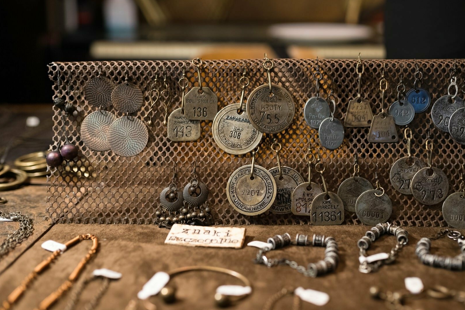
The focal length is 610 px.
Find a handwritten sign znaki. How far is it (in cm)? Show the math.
Location: (206, 236)
Edges: (166, 235), (244, 237)
Span in the image = sqrt((244 - 166)**2 + (237 - 235)**2) = 78 px
True span ~ 5.5 cm
Distance from the camera = focal length * true span / span in the image = 610 * 5.5 / 78 = 43.0 cm
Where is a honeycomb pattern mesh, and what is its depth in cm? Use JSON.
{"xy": [153, 165], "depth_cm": 46.5}
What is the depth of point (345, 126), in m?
0.459
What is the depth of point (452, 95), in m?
0.457
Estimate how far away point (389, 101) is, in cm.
46.2
